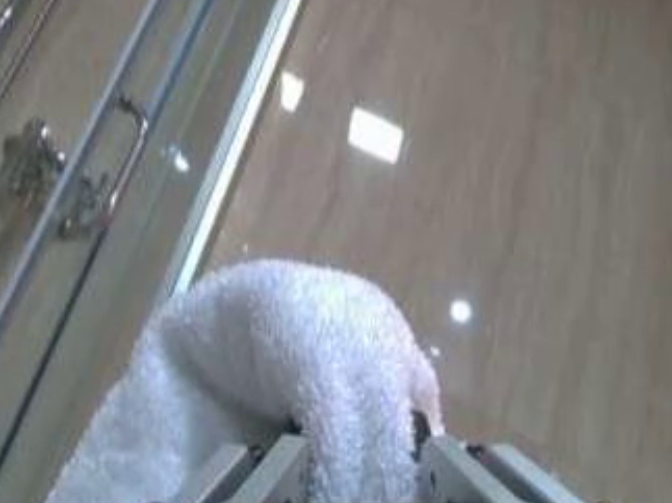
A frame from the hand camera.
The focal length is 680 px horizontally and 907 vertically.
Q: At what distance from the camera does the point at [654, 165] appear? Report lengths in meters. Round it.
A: 1.4
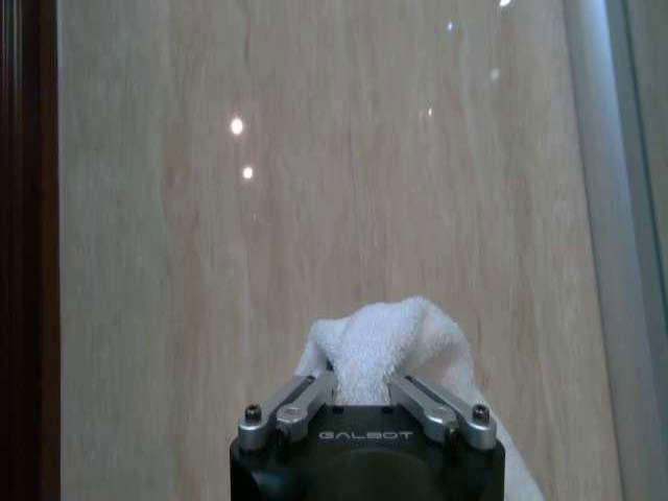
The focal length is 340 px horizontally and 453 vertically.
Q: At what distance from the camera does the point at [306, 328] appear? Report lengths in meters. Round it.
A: 0.3
